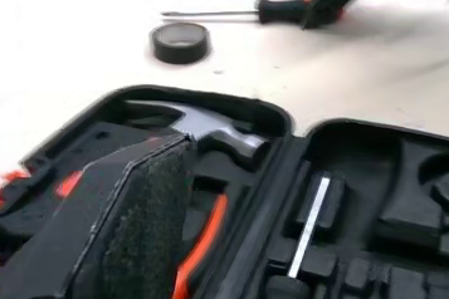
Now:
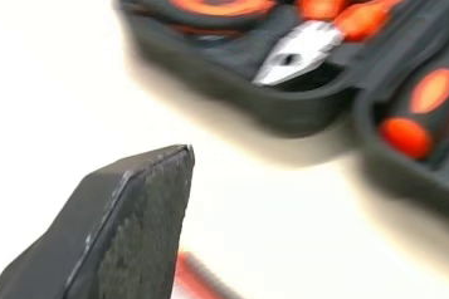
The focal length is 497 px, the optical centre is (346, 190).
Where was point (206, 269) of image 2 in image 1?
out of view
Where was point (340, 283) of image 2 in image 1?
out of view
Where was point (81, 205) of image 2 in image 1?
on the gripper
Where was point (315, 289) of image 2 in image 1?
out of view
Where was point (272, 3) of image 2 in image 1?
out of view
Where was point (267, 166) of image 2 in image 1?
out of view
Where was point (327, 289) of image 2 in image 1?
out of view
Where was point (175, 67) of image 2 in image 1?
out of view
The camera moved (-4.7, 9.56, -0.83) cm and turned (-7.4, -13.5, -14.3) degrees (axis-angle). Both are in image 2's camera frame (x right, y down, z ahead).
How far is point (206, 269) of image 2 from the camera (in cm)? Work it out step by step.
Match in image 1: out of view, so can't triangulate
Depth ≈ 19.0 cm
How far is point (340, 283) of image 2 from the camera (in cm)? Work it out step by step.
Match in image 1: out of view, so can't triangulate
Depth ≈ 19.8 cm
